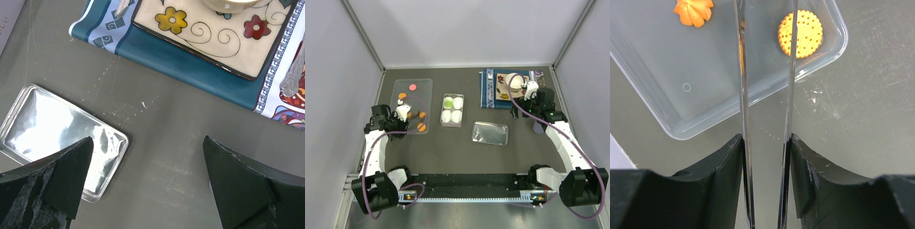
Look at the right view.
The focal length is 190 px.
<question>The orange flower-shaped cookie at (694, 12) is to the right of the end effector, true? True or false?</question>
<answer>False.</answer>
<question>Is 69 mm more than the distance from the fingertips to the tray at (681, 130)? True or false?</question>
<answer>False.</answer>
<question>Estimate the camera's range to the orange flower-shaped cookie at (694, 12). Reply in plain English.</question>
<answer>From where the picture was taken, the orange flower-shaped cookie at (694, 12) is about 198 mm away.</answer>
